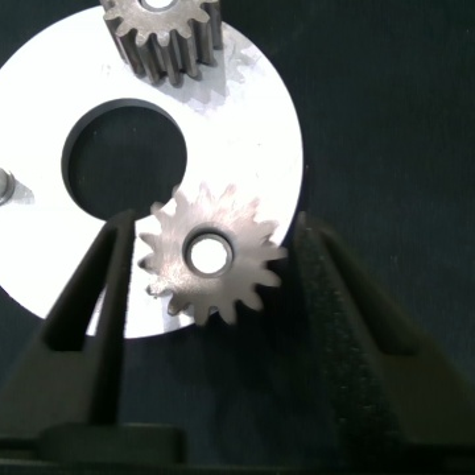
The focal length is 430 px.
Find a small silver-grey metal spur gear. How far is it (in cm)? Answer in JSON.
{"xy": [213, 246], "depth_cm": 12.9}
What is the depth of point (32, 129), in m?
0.178
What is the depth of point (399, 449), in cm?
6.5
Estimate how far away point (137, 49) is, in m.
0.148
